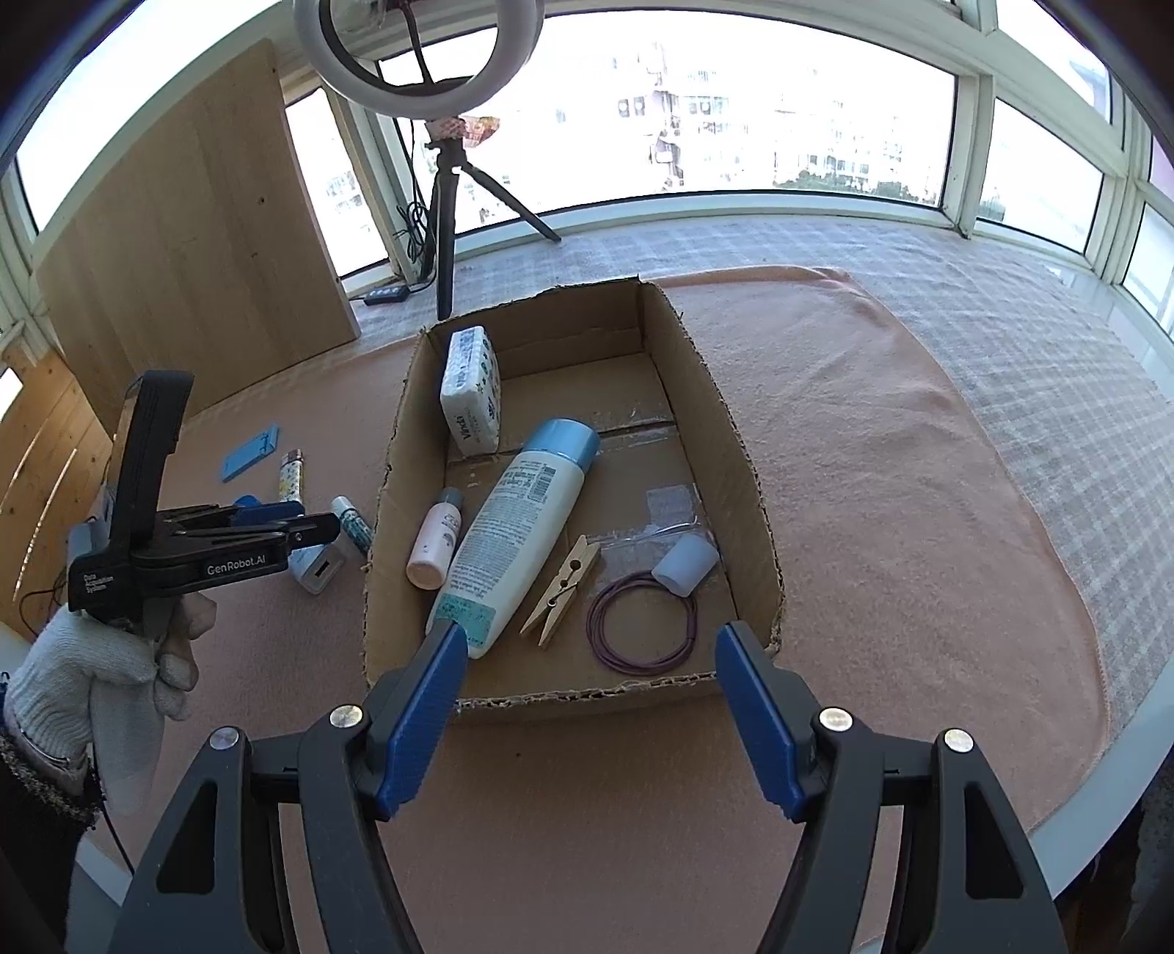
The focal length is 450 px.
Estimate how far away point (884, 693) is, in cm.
17.8
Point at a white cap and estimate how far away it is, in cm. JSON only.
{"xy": [687, 564], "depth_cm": 21.5}
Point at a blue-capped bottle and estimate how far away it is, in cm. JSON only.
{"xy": [507, 544], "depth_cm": 21.8}
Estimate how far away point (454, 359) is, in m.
0.27
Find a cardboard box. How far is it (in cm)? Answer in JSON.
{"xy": [605, 356], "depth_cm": 33.2}
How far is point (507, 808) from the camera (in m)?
0.18
